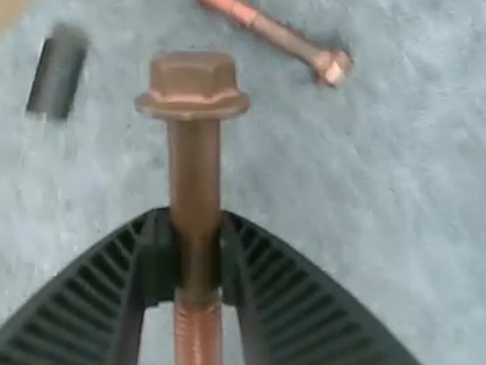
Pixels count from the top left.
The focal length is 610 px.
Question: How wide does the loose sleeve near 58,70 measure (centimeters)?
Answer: 1.8cm

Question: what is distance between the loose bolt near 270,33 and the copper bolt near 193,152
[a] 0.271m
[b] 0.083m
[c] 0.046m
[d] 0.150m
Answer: d

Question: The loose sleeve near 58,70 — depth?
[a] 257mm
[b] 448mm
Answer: a

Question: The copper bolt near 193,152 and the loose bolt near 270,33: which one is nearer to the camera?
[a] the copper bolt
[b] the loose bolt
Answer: a

